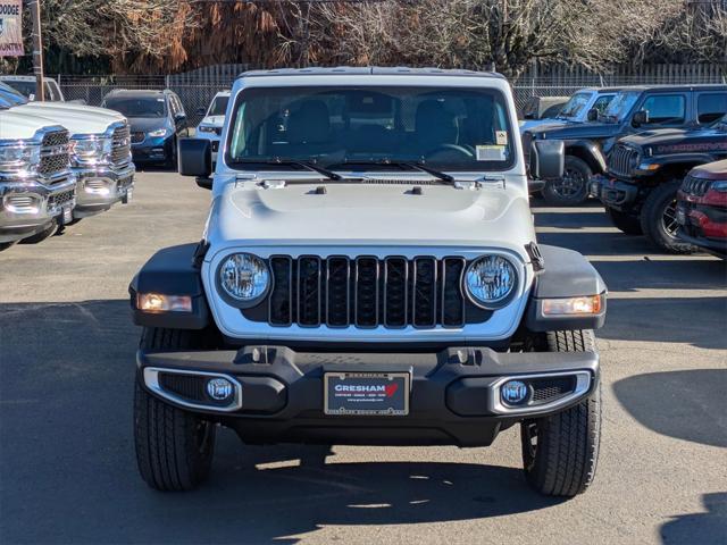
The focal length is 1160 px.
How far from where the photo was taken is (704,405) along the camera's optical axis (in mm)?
7176

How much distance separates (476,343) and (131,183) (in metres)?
11.1

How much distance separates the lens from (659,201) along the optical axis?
13.3 m

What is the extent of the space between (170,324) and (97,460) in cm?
137

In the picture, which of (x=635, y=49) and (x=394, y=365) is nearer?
(x=394, y=365)

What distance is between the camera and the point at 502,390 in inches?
190

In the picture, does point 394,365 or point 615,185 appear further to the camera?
point 615,185

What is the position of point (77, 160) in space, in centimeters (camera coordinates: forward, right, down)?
(1417, -348, -136)

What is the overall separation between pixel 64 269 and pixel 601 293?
7.88 metres

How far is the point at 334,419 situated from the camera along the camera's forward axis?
4.86m

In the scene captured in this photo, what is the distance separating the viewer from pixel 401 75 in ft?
22.2

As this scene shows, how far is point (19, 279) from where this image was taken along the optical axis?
11.3 metres

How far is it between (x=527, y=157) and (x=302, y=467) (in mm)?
2316

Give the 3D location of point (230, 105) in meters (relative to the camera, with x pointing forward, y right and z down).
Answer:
(6.68, -0.77, -0.96)

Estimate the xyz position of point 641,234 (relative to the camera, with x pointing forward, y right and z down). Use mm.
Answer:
(14977, 3580, -491)

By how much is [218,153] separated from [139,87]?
30725mm

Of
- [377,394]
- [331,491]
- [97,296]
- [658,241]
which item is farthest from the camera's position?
[658,241]

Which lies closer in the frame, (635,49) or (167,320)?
(167,320)

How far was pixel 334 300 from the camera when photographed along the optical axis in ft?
16.7

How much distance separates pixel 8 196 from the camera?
11.5 meters

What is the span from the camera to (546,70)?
3406cm

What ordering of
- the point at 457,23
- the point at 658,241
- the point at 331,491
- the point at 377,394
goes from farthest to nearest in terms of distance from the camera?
the point at 457,23 → the point at 658,241 → the point at 331,491 → the point at 377,394

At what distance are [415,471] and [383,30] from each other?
88.9ft
